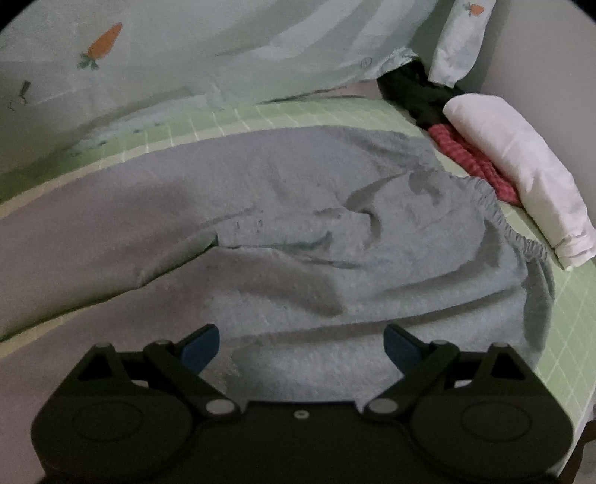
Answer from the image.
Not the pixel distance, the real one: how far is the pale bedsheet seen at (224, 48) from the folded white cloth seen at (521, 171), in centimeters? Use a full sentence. Going straight from the pale bedsheet seen at (224, 48) to the folded white cloth seen at (521, 171) covers 47.1 centimeters.
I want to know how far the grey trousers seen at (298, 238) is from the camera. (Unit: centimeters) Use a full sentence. From the lens, the grey trousers seen at (298, 238) is about 23.6 centimeters away.
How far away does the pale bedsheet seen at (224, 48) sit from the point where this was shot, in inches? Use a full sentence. From where the picture was taken, the pale bedsheet seen at (224, 48) is about 11.5 inches away.
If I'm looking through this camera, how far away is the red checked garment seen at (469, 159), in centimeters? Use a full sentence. The z-distance from the camera to the red checked garment seen at (469, 159) is 37.9 centimeters.
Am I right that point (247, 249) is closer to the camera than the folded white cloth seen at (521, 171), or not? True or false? True
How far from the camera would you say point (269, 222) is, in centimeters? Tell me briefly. The camera sees point (269, 222) at a depth of 24.3 centimeters.
